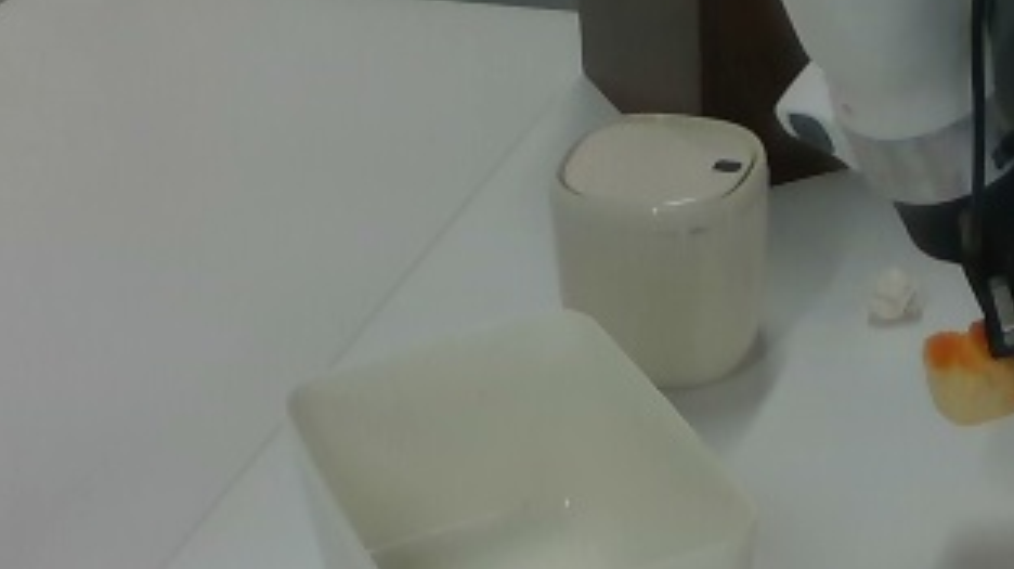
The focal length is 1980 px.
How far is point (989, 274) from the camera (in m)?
0.979
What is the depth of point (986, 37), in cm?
88.2
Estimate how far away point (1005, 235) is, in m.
0.960
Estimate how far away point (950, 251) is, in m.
0.971
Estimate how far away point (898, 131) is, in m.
0.897
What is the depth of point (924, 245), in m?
0.980
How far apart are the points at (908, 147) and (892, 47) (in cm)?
6.3
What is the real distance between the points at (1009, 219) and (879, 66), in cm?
13.1
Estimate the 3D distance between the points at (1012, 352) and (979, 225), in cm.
7.3
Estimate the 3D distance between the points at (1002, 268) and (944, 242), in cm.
3.4
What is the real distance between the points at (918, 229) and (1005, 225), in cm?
4.2
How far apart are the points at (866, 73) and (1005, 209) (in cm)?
12.2
